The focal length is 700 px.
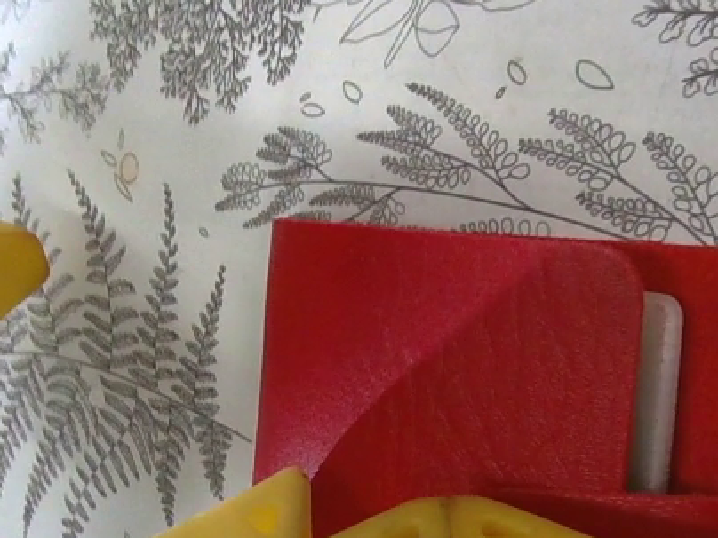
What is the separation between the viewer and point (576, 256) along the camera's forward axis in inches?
3.54

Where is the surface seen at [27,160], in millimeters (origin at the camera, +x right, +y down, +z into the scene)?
(-94, -31, 209)

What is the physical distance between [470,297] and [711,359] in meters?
0.03

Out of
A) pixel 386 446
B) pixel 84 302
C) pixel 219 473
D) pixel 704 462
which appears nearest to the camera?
pixel 704 462

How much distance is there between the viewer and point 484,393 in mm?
97

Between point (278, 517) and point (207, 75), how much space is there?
0.10 meters

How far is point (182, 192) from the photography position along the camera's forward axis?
0.536ft

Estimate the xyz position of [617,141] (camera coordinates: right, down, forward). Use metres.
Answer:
(0.038, -0.019, 0.098)

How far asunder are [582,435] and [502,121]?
0.05m

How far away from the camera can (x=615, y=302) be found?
86 millimetres

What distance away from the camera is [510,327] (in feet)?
0.31

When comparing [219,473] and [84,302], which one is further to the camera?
[84,302]

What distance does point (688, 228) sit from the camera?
9.1 centimetres

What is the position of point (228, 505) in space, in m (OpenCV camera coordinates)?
(-0.019, 0.034, 0.103)

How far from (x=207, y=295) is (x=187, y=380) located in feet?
0.07

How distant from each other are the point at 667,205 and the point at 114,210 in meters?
0.14

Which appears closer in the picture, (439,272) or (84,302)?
(439,272)

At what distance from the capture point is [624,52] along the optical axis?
0.10 meters

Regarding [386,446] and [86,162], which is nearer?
[386,446]

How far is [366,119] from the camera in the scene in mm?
129

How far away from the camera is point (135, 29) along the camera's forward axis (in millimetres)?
177

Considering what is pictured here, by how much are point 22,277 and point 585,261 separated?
0.448 feet

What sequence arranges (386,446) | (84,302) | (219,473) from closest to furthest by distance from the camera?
(386,446) < (219,473) < (84,302)
